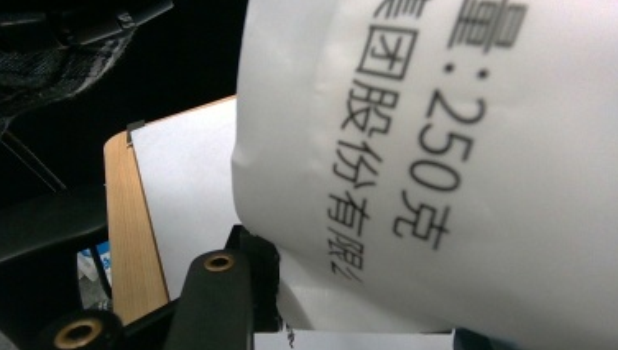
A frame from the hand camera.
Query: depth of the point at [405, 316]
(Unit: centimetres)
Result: 7.1 centimeters
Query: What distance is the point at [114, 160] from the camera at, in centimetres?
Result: 36.7 centimeters
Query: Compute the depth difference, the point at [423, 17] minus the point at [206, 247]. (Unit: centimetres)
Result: -18.6 centimeters
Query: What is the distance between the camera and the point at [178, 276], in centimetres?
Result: 22.3 centimeters
